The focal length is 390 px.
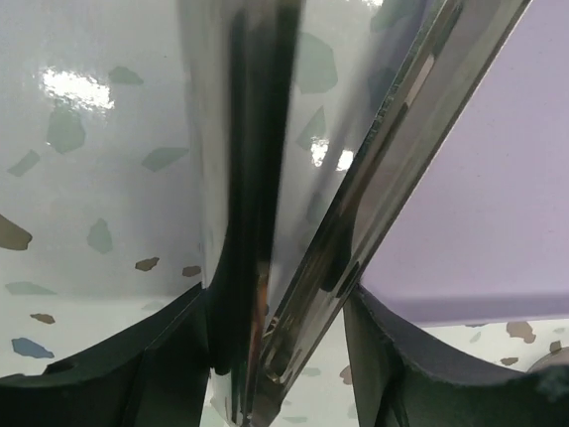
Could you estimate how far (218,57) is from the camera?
0.347ft

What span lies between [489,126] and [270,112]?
0.079 meters

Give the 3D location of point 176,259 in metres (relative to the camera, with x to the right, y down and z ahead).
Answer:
(-0.039, 0.017, 0.141)

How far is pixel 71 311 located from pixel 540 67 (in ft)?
0.612

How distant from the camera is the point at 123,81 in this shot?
108 millimetres

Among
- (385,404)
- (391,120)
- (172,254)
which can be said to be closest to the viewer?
(385,404)

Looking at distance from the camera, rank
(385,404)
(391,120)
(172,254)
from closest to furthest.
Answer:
(385,404) → (391,120) → (172,254)

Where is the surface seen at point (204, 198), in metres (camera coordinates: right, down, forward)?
(-0.027, -0.005, 0.130)

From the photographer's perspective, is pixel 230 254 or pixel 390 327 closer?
pixel 390 327

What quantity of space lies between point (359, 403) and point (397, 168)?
71 millimetres

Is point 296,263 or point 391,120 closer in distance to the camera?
point 391,120

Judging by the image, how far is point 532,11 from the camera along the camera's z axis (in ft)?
0.378

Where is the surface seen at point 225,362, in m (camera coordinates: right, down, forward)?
(-0.022, 0.056, 0.145)

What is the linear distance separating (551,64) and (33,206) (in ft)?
0.571

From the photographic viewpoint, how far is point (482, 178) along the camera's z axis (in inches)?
5.72

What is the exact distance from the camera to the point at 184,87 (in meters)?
0.112

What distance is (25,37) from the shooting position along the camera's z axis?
9.9 centimetres

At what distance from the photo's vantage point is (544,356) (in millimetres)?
224

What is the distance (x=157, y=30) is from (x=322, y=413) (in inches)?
7.91

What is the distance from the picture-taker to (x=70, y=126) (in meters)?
0.112

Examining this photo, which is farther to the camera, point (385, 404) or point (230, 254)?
point (230, 254)

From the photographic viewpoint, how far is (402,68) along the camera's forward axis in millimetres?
107

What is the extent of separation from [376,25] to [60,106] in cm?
9.2
